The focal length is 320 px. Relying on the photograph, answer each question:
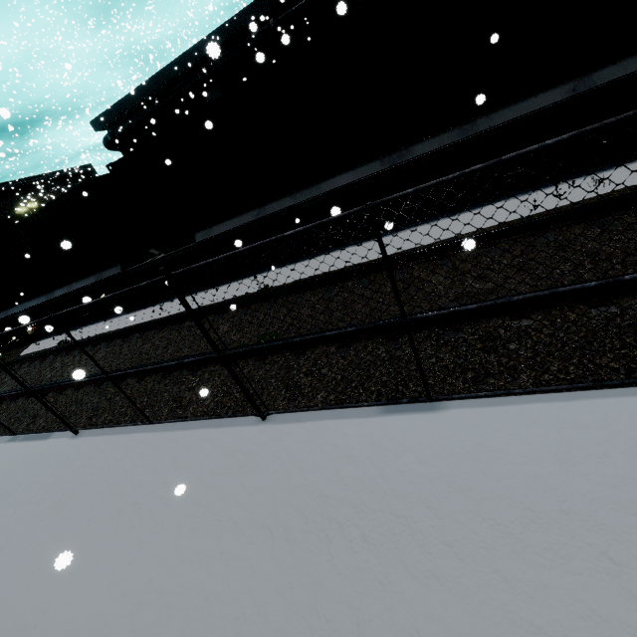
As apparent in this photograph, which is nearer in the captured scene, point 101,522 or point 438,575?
point 438,575

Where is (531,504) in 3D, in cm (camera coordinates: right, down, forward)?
(150, 131, 224)

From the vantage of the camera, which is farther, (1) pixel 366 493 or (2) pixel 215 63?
(2) pixel 215 63

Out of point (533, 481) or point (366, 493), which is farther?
point (366, 493)

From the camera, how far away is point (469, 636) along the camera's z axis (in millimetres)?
2004

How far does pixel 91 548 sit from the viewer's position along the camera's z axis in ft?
12.9

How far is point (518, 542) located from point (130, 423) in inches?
216

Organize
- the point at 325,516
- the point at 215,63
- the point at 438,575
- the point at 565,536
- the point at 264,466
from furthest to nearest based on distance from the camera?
the point at 215,63
the point at 264,466
the point at 325,516
the point at 438,575
the point at 565,536

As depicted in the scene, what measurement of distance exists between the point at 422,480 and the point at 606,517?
3.84 ft

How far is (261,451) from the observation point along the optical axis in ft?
12.6

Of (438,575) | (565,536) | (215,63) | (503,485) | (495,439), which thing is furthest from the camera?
(215,63)

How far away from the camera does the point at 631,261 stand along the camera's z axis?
371cm

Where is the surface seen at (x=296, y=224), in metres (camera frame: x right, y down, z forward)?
(-0.57, -2.39, 8.11)

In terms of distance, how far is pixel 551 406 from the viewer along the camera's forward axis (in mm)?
2777

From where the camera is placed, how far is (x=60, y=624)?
3230mm

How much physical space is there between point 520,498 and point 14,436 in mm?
9290

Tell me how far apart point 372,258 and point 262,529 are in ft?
17.9

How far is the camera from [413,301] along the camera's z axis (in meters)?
4.83

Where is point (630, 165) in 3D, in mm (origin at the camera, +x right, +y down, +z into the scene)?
(5583, -2734, 5699)

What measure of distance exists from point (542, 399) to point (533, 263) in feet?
7.80

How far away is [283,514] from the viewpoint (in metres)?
3.26

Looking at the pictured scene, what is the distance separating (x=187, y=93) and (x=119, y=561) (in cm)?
2702

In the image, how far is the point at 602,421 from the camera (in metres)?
2.51
